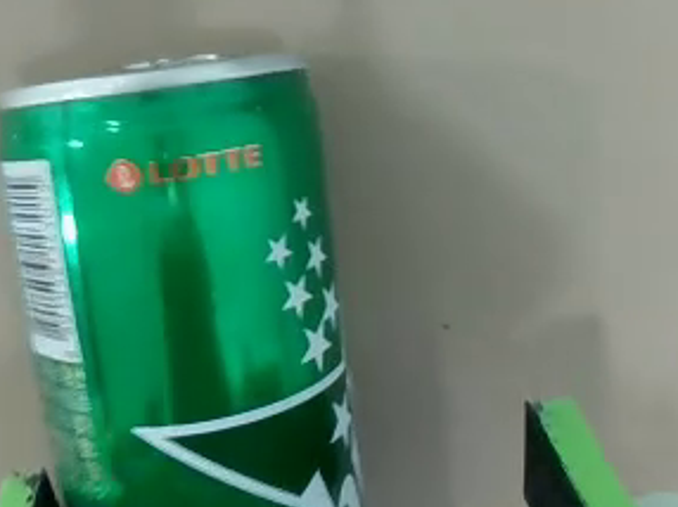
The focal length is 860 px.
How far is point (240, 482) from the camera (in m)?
0.121
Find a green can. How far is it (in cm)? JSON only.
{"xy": [164, 183], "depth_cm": 11.6}
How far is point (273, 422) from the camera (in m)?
0.122
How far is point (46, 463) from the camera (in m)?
0.172
